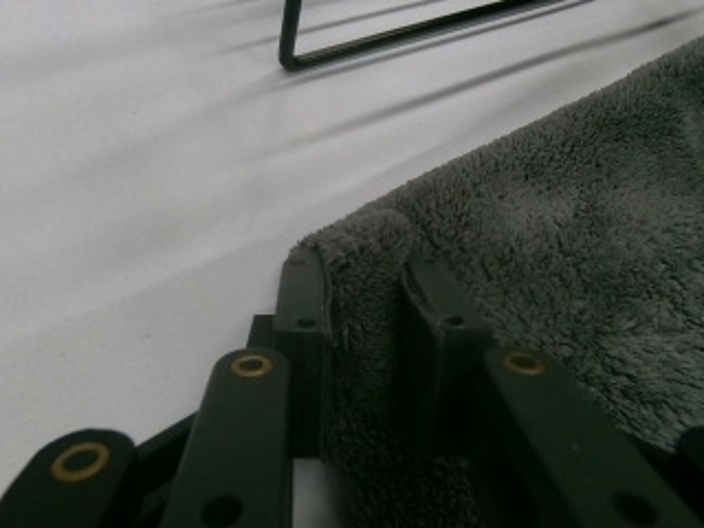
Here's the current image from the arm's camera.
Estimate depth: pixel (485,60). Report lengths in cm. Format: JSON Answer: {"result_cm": 17.3}
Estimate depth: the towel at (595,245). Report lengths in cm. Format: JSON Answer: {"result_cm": 11.0}
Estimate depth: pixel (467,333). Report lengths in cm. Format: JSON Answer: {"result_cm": 7.3}
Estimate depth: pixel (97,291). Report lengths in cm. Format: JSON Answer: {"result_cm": 10.5}
